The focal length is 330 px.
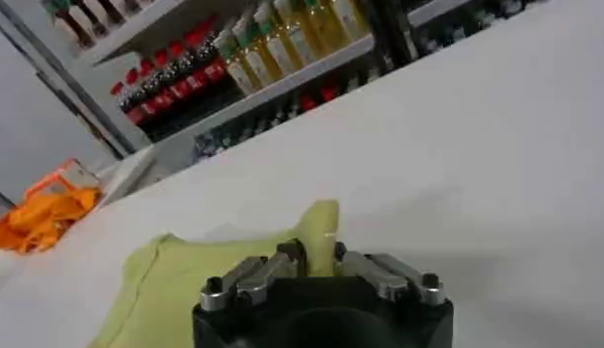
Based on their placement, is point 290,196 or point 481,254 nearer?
point 481,254

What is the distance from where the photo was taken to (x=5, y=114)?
171.9 centimetres

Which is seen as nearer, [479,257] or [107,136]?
[479,257]

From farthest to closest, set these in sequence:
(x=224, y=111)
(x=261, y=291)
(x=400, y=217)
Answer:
(x=224, y=111) → (x=400, y=217) → (x=261, y=291)

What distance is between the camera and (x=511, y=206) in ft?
0.694

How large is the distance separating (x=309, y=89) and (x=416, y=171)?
93.0 cm

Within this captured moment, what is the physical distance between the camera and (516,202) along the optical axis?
213 millimetres

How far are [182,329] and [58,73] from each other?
2059mm

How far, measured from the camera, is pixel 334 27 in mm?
934

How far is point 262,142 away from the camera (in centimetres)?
51.3

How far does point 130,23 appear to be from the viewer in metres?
0.993

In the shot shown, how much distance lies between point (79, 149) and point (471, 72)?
6.842 ft

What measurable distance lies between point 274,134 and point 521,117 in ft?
1.089

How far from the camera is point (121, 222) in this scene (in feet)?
1.833

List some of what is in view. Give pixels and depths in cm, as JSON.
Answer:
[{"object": "shirt", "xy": [182, 287], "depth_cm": 31.7}]

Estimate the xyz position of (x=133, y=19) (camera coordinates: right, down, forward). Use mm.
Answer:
(-503, -460, 983)

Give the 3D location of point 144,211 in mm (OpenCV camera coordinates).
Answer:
(-262, 62, 545)

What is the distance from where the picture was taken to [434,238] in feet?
0.731
